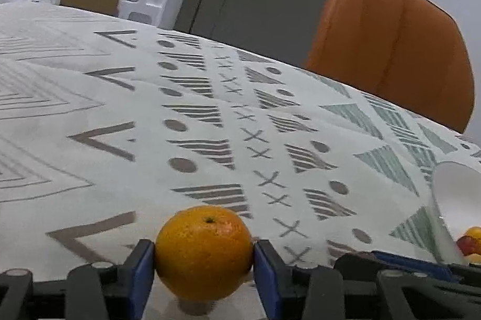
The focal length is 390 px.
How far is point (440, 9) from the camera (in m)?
0.737
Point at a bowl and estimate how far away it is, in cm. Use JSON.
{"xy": [467, 200], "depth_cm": 32.7}
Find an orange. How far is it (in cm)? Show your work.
Pixel: (203, 247)
Edge pixels: (155, 253), (252, 253)
Size in pixels = 252 - 155 = 97 px
True size: about 3.6 cm
Depth = focal length * true size / size in pixels = 390 * 3.6 / 97 = 14.5 cm
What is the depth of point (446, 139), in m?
0.485
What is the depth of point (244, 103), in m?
0.348
